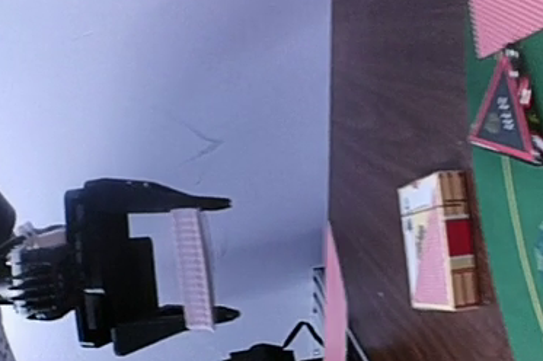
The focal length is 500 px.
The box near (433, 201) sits 32.1cm from the camera.
